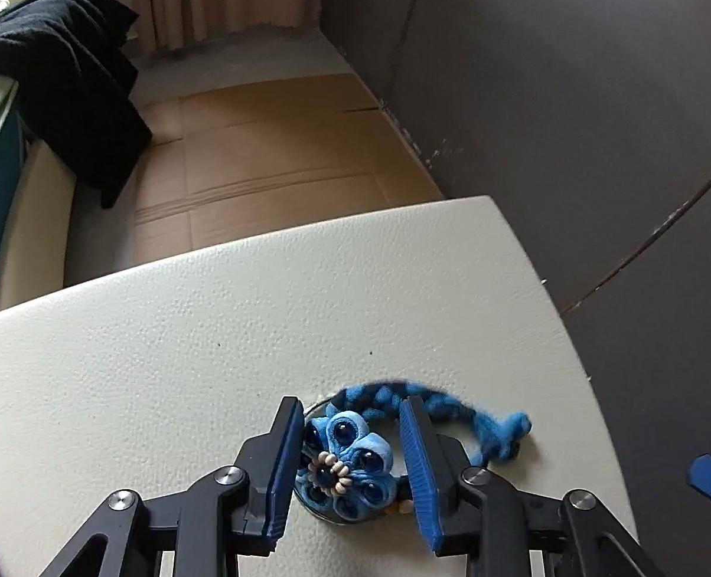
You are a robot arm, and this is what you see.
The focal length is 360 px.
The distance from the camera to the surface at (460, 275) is 16.6 cm.
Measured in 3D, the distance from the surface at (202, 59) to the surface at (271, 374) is 133.9 cm.
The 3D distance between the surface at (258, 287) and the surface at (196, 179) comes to 72.1 cm.
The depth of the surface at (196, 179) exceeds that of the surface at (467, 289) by 58.5 cm.
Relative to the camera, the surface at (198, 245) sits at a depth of 66.5 cm.
